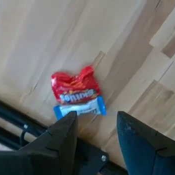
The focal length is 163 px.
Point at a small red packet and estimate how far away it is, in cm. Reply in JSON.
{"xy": [74, 92], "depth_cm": 26.1}
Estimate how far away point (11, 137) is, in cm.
32.0
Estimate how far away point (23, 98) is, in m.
0.30
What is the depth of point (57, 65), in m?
0.27
